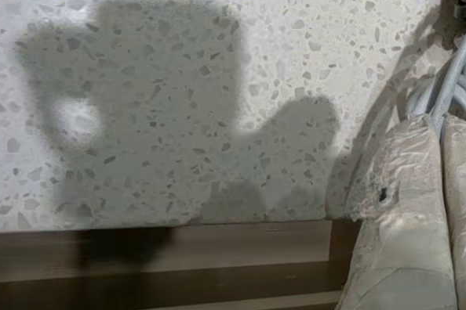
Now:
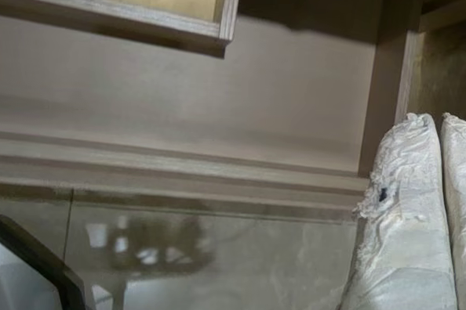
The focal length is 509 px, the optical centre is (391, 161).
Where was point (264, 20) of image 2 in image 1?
hidden
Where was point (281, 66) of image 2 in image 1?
hidden
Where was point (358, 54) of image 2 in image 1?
hidden
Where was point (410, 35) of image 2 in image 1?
hidden
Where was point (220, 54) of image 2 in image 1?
hidden
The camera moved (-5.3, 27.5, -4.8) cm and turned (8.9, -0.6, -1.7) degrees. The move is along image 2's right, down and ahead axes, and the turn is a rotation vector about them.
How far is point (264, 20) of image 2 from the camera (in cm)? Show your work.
In image 1: hidden, so can't triangulate
Depth ≈ 76.8 cm
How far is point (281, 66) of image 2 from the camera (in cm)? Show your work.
In image 1: hidden, so can't triangulate
Depth ≈ 78.3 cm
